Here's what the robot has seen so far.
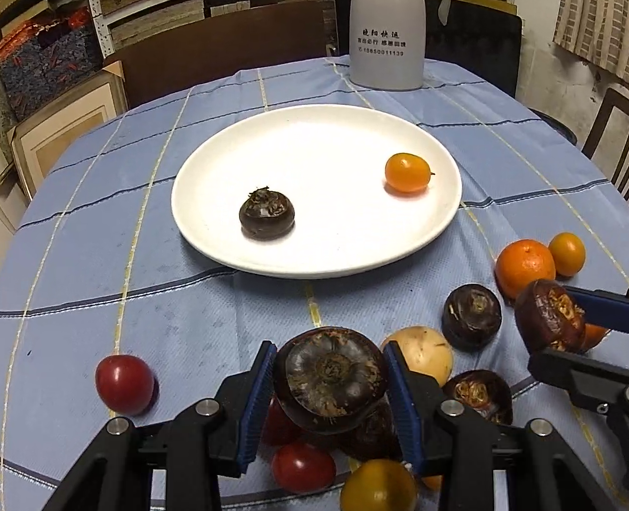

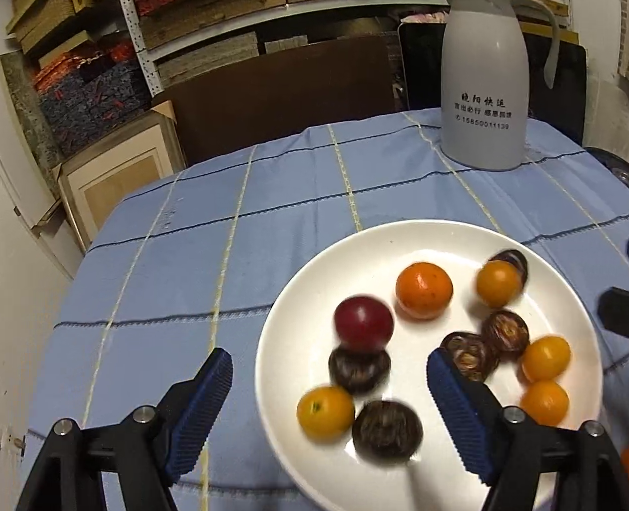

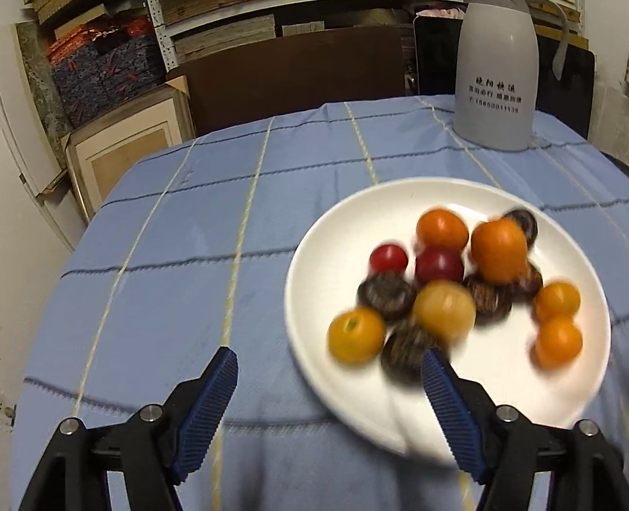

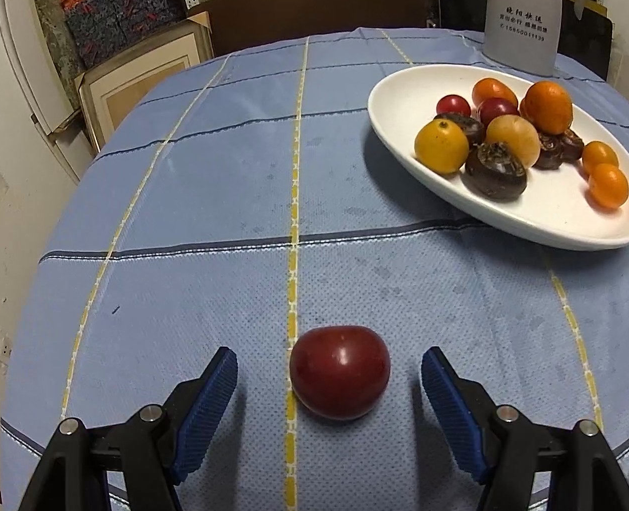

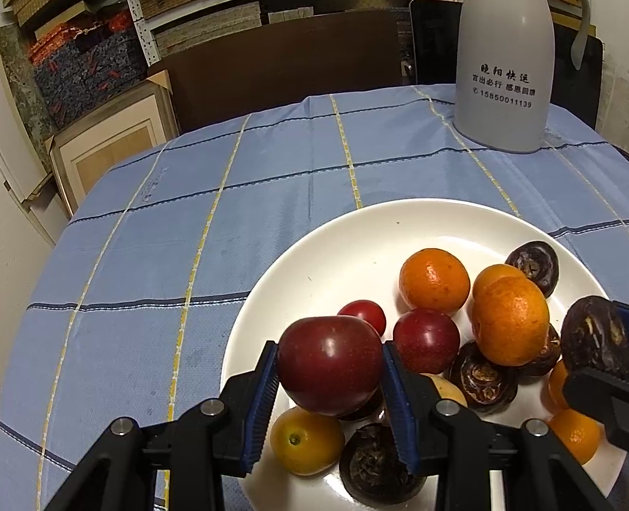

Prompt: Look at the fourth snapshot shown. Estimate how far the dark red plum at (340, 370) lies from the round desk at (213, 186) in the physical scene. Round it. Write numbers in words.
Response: Nineteen centimetres

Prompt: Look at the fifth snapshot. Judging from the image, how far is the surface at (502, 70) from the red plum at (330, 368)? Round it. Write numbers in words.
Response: Thirty-seven centimetres

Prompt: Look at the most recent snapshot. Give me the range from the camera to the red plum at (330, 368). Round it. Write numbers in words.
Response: Nine centimetres

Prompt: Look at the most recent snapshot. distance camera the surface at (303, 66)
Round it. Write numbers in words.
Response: Ninety-two centimetres

